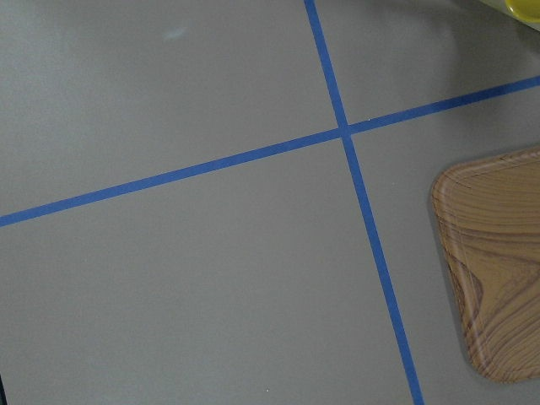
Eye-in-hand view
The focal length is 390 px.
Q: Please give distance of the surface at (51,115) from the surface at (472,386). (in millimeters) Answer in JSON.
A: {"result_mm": 506}
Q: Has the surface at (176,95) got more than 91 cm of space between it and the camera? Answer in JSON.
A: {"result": false}
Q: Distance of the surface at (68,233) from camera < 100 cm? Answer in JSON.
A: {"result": true}
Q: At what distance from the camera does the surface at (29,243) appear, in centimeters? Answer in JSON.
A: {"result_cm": 39.6}
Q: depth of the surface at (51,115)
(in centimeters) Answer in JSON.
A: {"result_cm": 40.1}
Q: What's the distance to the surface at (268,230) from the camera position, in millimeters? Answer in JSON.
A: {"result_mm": 395}
